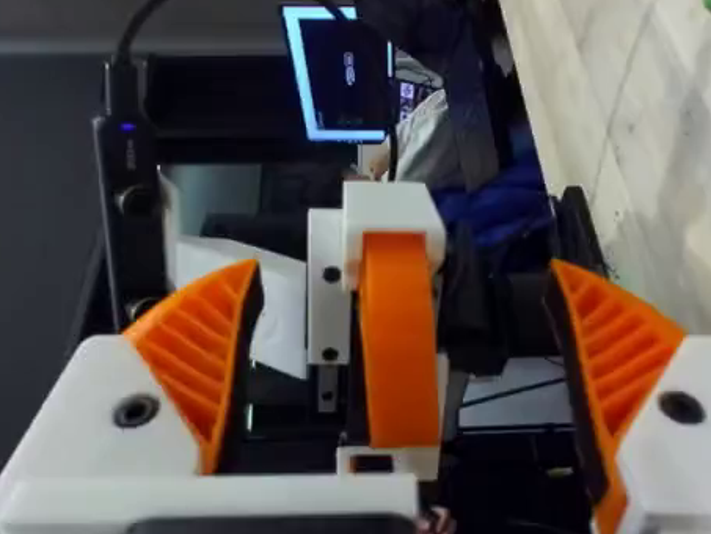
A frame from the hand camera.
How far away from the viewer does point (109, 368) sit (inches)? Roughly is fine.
5 inches or so.
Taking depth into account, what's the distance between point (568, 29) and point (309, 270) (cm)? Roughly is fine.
I get 35 centimetres.
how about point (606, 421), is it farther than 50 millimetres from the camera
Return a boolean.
true
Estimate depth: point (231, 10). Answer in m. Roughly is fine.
Roughly 2.62 metres.
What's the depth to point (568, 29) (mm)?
463 millimetres or so.
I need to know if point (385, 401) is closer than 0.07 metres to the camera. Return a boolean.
false
